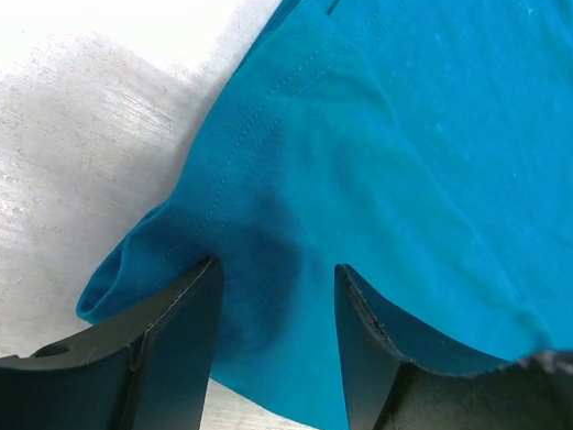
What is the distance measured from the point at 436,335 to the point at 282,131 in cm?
9.1

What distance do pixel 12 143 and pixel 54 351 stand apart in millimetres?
71

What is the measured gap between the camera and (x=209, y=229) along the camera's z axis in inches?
5.83

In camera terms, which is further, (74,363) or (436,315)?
(436,315)

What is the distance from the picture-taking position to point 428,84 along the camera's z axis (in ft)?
0.579

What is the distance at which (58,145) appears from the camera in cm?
12.2

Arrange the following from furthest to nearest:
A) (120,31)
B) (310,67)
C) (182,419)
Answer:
(310,67) → (120,31) → (182,419)

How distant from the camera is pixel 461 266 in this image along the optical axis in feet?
0.699

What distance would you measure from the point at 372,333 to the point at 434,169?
0.408 ft

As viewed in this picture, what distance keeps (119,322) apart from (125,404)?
25 mm

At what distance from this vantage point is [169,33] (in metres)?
0.128

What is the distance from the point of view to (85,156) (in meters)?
0.126

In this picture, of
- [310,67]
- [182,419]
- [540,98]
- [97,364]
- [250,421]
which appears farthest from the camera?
[540,98]

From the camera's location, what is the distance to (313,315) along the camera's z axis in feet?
0.588

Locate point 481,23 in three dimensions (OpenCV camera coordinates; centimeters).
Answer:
(8.2, -8.0, 18.0)

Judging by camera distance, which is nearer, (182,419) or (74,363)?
(74,363)

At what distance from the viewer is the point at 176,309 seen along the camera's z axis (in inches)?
3.90

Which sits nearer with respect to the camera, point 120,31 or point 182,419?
point 182,419

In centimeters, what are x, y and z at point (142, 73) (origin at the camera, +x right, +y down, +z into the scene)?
(-4.2, -4.2, 12.7)

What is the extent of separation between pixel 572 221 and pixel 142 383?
0.259 m

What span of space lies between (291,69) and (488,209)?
0.126 metres

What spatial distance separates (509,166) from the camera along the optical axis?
0.691 feet

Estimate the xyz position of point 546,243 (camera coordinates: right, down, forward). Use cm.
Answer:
(14.7, 1.6, 24.1)
